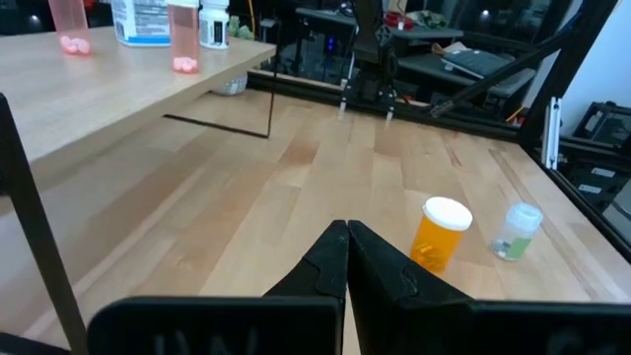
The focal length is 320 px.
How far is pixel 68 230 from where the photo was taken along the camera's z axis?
1.059ft

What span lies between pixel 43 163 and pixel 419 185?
0.46m

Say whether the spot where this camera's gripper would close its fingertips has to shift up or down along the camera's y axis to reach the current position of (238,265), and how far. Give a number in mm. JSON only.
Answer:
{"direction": "down", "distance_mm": 66}

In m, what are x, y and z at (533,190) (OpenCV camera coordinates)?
(0.379, 0.018, 0.556)

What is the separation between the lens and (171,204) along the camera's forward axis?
38.0 cm

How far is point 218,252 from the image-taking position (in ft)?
1.08

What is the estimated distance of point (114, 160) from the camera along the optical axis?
434 mm

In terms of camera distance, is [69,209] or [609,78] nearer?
[69,209]

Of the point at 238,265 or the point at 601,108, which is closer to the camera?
the point at 238,265

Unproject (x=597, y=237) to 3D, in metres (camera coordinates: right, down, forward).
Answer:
(0.406, 0.082, 0.458)

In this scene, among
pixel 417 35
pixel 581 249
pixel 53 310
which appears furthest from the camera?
pixel 417 35

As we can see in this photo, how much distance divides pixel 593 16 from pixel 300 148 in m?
0.57

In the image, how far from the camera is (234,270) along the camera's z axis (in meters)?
0.31

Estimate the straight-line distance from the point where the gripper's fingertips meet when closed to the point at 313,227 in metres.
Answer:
0.28

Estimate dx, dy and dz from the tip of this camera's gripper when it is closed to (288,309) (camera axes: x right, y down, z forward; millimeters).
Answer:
(-13, -5, -75)

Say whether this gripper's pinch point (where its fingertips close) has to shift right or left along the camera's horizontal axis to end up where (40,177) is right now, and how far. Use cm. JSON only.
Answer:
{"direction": "left", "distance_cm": 14.5}

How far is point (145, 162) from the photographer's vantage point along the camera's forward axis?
44.2 cm

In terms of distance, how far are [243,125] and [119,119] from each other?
1.329 feet

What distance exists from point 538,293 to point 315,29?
3.653 ft

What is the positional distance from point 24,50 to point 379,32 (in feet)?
1.78

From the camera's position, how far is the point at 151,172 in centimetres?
42.4

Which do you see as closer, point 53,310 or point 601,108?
point 53,310

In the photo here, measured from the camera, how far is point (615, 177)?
0.72m

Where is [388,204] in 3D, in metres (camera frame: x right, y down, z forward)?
(0.099, 0.033, 0.448)

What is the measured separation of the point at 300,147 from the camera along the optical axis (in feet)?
1.82

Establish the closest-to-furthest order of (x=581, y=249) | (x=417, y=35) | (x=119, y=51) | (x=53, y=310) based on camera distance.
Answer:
(x=53, y=310)
(x=119, y=51)
(x=581, y=249)
(x=417, y=35)

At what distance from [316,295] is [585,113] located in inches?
160.97
